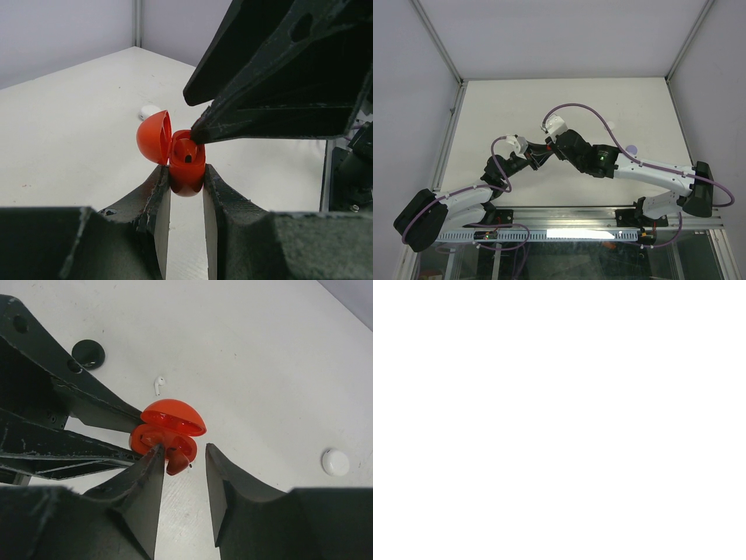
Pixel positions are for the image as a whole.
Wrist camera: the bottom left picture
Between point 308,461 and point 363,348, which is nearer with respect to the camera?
point 308,461

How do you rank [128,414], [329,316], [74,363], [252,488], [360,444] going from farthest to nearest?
[329,316]
[360,444]
[128,414]
[74,363]
[252,488]

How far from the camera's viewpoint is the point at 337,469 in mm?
401

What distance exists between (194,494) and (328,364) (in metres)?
0.381

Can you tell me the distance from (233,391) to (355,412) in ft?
0.875

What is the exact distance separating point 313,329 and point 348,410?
182 millimetres

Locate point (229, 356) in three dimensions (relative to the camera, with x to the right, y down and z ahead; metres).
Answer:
(0.078, -0.121, 0.420)

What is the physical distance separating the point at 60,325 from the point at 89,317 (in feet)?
0.153

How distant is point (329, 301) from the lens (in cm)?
50.2

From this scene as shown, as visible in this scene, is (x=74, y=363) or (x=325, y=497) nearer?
(x=325, y=497)

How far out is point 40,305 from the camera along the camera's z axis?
1.197 ft

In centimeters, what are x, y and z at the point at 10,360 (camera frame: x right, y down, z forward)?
(-9.0, -3.1, 11.5)

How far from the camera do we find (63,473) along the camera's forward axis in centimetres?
16.1

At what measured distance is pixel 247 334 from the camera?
0.438 meters

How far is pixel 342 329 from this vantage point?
1.620 ft

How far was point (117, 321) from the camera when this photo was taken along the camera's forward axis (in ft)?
1.272

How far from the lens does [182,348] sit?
40.3cm

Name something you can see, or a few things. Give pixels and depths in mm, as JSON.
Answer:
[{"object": "black round case", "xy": [89, 354], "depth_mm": 348}, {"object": "white earbud", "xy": [158, 384], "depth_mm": 377}, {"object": "red earbud", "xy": [178, 461], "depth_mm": 159}, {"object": "white round case", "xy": [336, 462], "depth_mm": 403}]
